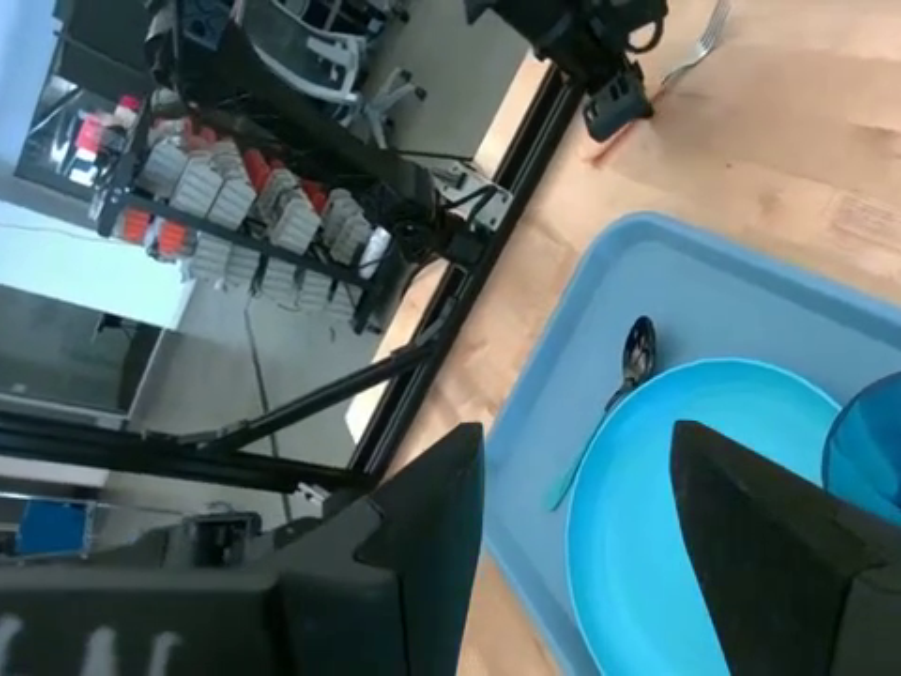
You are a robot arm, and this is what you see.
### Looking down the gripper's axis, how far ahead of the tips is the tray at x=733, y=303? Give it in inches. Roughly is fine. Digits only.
14

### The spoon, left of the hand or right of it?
right

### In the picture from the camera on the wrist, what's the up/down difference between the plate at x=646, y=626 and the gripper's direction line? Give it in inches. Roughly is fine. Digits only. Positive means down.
+12

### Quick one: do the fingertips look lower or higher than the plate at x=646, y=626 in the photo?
higher

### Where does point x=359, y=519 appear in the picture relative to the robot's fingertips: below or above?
below

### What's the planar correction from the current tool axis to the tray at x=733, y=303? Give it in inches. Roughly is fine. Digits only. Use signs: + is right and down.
(+6, +3)

